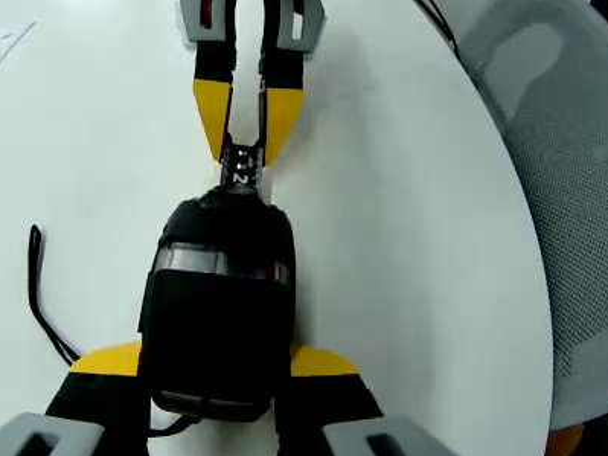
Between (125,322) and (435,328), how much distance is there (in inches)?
7.36

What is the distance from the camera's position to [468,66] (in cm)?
37.6

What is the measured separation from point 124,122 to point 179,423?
22.0cm

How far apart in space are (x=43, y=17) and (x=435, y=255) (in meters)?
0.59

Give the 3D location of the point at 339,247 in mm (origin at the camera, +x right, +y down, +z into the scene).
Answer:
(22, 12, 201)

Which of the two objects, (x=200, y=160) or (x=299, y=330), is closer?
(x=299, y=330)

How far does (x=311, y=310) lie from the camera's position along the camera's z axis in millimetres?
181

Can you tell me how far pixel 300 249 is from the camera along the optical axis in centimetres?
19.6

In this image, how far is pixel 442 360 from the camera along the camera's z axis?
0.18 metres

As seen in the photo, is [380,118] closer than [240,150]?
No

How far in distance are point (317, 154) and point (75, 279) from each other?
7.33 inches

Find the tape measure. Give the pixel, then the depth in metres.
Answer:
[218,293], 0.088 metres

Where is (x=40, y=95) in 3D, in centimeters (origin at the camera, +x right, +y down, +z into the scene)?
(-25.4, -13.1, 21.9)

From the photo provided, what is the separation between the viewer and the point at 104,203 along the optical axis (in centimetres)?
18.5

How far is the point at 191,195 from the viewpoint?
0.655ft

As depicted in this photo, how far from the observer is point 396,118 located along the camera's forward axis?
0.868ft

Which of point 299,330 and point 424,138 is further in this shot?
point 424,138

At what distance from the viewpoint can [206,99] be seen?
167 mm
